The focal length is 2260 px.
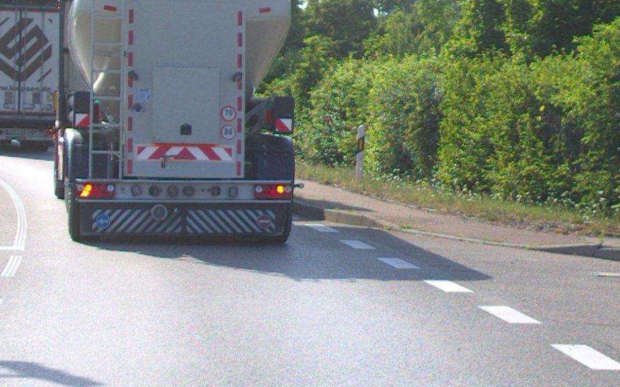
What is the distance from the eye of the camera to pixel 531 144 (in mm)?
32459

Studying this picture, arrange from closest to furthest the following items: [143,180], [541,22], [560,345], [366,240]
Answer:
1. [560,345]
2. [143,180]
3. [366,240]
4. [541,22]

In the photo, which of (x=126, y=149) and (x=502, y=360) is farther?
(x=126, y=149)

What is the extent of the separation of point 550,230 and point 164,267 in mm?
7706

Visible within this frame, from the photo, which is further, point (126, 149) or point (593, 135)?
point (593, 135)

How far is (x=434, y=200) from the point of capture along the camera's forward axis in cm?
3281

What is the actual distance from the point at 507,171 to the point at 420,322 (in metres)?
16.3

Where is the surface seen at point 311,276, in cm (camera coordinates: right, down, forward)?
(2, 77, 2119)

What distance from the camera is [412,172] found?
40141 mm

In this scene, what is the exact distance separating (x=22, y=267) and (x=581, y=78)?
1363 cm

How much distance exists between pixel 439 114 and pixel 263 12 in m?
13.3

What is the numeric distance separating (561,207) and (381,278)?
1030 cm

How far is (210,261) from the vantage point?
2279 centimetres

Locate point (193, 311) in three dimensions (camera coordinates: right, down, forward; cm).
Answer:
(-89, 89, 1726)

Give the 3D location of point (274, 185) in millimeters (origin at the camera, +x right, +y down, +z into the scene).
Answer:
(-390, -85, 24995)

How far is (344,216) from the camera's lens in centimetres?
3098

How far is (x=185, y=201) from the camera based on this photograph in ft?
81.4

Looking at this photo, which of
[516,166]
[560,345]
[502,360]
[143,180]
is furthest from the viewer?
[516,166]

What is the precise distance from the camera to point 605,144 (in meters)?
31.1

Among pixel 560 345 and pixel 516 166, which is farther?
pixel 516 166

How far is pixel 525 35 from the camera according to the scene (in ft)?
131

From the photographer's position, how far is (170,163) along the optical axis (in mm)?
24842

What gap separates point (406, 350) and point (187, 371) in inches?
72.4
